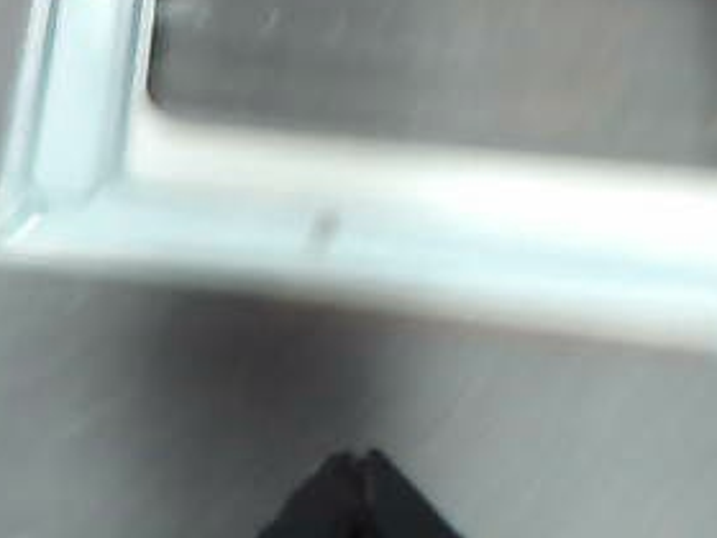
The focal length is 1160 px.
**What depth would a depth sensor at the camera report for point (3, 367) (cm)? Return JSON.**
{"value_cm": 33.3}

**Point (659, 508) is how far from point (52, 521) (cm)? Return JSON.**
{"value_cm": 17.5}

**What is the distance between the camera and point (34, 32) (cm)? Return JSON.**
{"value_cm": 31.1}

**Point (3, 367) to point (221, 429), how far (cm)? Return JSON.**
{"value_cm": 6.4}

